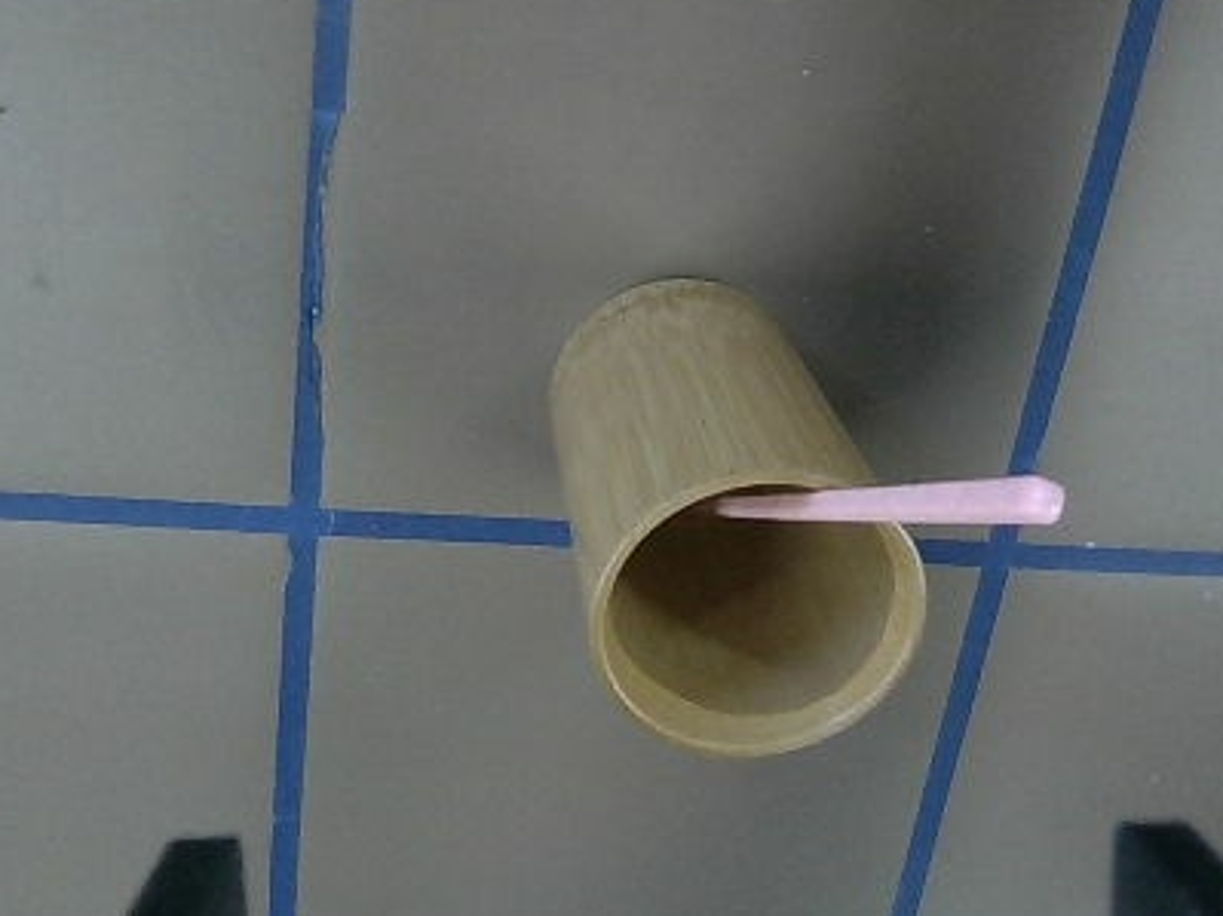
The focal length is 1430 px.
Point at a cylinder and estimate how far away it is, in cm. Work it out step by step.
Pixel: (746, 635)
Edges: (588, 320), (830, 733)
Size in pixels = √((830 − 588)² + (733 − 320)²) = 479 px
Real size ≈ 12.9 cm
Depth = focal length × real size / size in pixels = 1430 × 12.9 / 479 = 38.5 cm
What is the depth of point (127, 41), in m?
0.387
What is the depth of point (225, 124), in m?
0.399
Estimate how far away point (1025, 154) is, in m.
0.422
